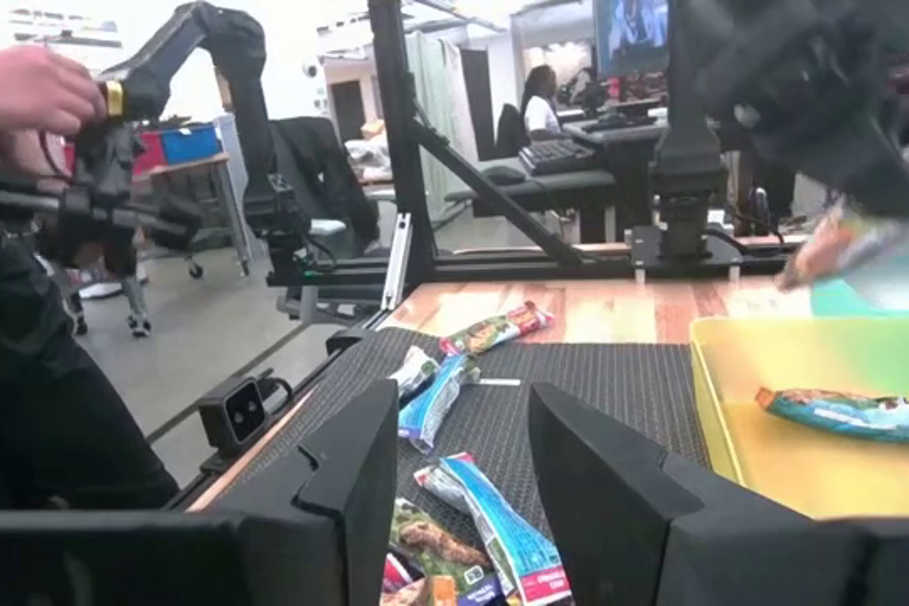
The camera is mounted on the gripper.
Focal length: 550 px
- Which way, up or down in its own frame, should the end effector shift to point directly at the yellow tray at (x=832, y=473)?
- You'd move down.
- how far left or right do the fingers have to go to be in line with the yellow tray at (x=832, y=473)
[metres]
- It's 0.25 metres right.
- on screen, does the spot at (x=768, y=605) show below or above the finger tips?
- The spot at (x=768, y=605) appears below the finger tips in the camera image.
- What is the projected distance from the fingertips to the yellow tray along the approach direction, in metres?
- The yellow tray is 0.18 metres ahead.
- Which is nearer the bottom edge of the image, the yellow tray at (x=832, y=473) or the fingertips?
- The yellow tray at (x=832, y=473) is closer to the bottom edge than the fingertips.
